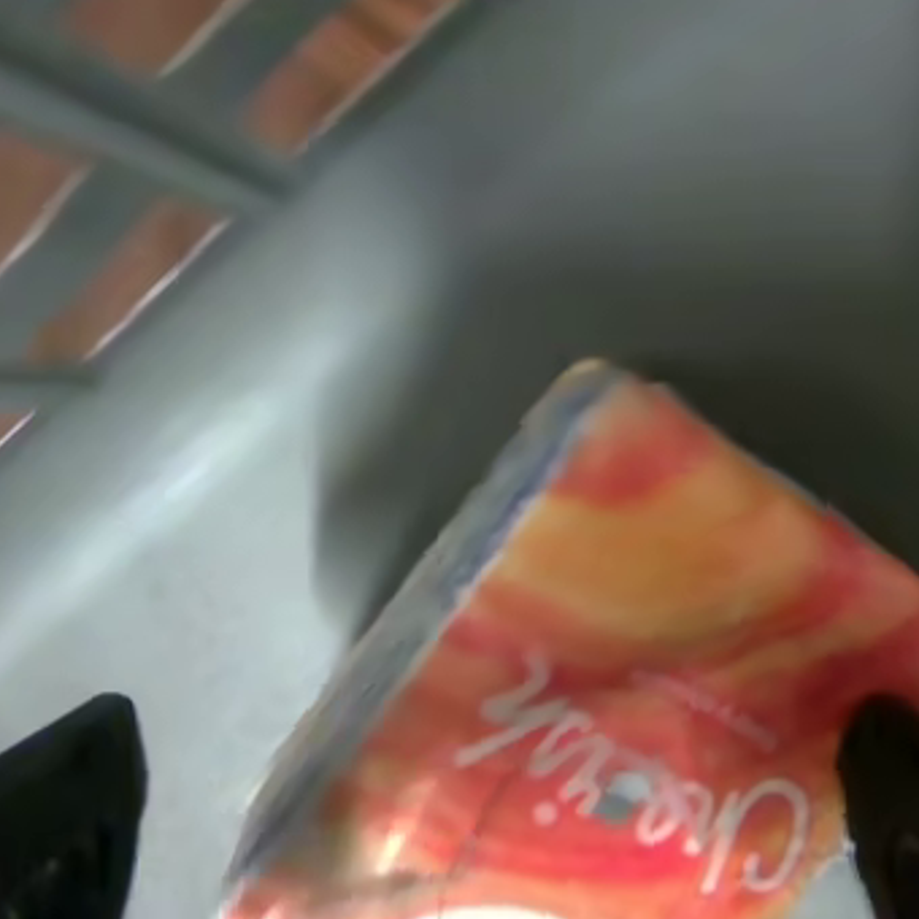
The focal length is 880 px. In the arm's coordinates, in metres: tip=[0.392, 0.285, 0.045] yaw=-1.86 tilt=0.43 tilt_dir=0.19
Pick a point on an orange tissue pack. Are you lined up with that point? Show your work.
Orange tissue pack: at (555, 760)
Going straight down, the gripper lands at: (477, 747)
Error right in the picture ~ 0.010 m
Error up in the picture ~ 0.003 m
Picture right, in the arm's axes = (cos(yaw), sin(yaw)) = (cos(-1.86), sin(-1.86)) = (-0.285, -0.958)
Picture up, in the arm's axes = (-sin(yaw), cos(yaw)) = (0.958, -0.285)
Move = error right * picture right + error up * picture up = 0.010 * (-0.285, -0.958) + 0.003 * (0.958, -0.285) = (0.000, -0.010) m
Target = tip + move = (0.392, 0.285) + (0.000, -0.010) = (0.392, 0.275) m
Length of the move = sqrt(0.000**2 + (-0.010)**2) = 0.010 m
Lined up (within 0.02 m)? 0.010 < 0.02, so yes
